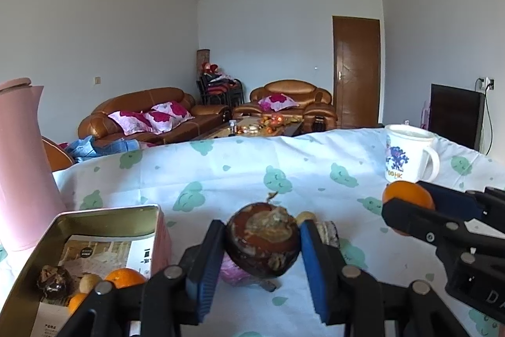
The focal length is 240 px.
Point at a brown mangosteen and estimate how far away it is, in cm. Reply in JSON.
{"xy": [264, 239], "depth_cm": 10.5}
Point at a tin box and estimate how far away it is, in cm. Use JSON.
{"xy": [86, 251], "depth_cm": 21.9}
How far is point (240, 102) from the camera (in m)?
4.23
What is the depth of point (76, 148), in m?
1.06
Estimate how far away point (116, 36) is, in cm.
233.5
